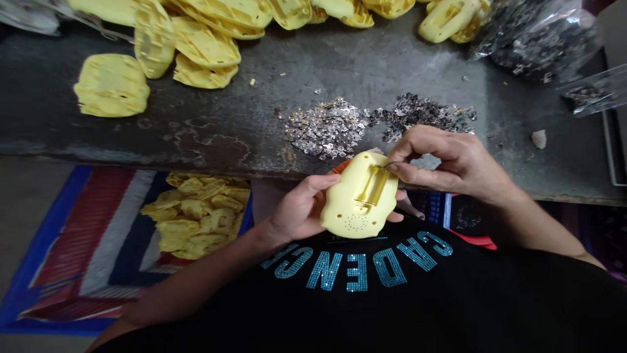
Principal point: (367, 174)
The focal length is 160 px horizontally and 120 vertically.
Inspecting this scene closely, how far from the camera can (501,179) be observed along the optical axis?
0.462 ft

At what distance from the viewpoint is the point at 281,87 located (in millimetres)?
256

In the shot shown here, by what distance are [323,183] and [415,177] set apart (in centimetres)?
8.6

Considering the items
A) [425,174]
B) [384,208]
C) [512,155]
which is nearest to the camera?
[425,174]

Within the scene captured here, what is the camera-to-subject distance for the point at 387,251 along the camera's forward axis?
0.156m

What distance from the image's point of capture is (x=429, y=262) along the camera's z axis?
14.5 centimetres

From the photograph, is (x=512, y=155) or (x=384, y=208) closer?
(x=384, y=208)

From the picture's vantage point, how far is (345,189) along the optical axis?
0.153 metres

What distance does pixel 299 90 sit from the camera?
0.258 m

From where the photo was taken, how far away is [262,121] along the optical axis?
24.5 centimetres

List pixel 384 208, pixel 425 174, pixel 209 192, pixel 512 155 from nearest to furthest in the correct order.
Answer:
1. pixel 425 174
2. pixel 384 208
3. pixel 512 155
4. pixel 209 192

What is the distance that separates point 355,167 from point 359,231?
0.082 meters

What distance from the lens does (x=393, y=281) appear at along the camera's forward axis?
137 millimetres

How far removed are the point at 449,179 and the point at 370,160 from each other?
78mm

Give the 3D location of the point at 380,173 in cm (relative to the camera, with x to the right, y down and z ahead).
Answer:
(1.5, -0.2, 17.9)

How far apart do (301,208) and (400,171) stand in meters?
0.109

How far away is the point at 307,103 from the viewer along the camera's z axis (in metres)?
0.256

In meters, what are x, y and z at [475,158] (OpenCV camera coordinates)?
(0.086, -0.017, 0.126)

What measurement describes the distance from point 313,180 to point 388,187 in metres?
0.076

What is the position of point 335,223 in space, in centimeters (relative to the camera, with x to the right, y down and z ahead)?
(-3.0, 5.9, 14.7)

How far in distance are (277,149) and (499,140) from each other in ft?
1.282

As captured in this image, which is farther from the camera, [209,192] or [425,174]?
[209,192]
